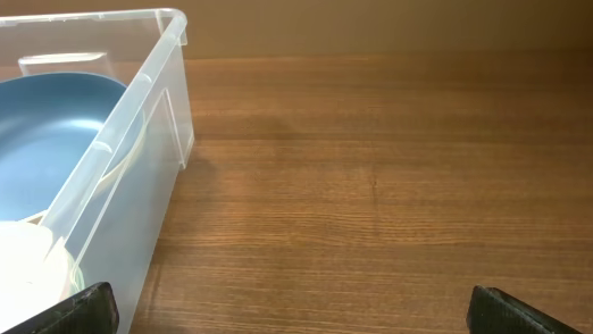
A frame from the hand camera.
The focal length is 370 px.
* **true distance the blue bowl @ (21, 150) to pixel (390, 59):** 49 centimeters
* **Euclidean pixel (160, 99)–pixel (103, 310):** 23 centimeters
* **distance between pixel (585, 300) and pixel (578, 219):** 9 centimeters
